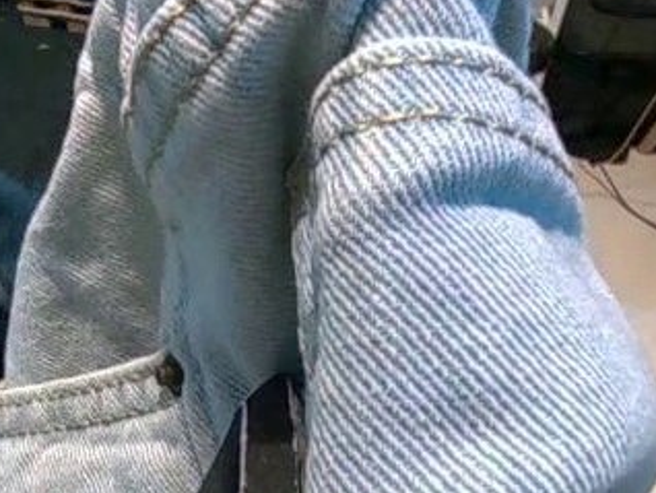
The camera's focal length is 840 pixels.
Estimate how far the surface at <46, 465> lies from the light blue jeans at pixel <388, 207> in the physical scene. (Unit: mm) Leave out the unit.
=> 83
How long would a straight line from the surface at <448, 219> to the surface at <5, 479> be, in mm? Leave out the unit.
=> 91
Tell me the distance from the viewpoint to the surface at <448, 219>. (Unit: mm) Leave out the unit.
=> 68
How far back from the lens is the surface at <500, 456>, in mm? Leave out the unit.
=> 63
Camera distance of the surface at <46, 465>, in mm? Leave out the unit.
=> 125
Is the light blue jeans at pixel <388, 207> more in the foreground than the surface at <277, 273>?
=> yes
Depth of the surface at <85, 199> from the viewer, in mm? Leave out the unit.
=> 125
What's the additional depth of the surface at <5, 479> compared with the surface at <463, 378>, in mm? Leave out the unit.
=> 63
